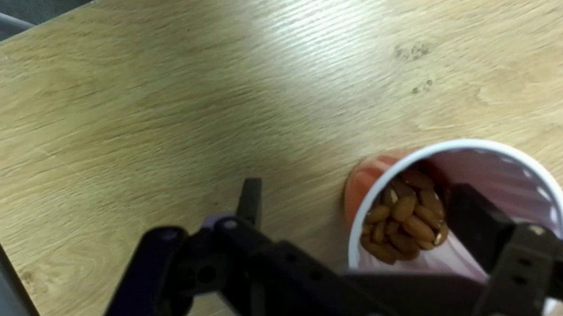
Measured from the camera, the closer of the spot at (347,293) and the spot at (502,73) is the spot at (347,293).
The camera depth at the spot at (372,232) is twenty-four centimetres.
Measured point to point, the spot at (490,180) and the spot at (347,293) are fifteen centimetres apart.
The camera is separated from the spot at (201,117) by twenty-seven centimetres.
